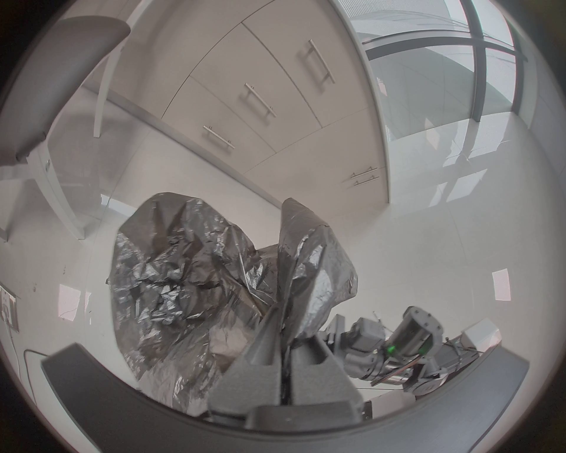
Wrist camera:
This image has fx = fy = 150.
What margin of depth does pixel (340, 231) have over pixel (265, 109)? (Unit: cm)
70.6
Tell me which of pixel (203, 163) and pixel (396, 162) is more distant from the lens.
pixel (396, 162)
What's farther from the viewpoint: pixel (233, 195) or pixel (275, 124)?
pixel (233, 195)
I need to know if pixel (336, 110) is closer than 100cm to the camera. Answer yes or no.
yes
What's the distance between pixel (396, 162) and pixel (275, 124)? (Unit: cm)
111.0
How distant is pixel (265, 109) from pixel (203, 163)? (Unit: cm)
42.8
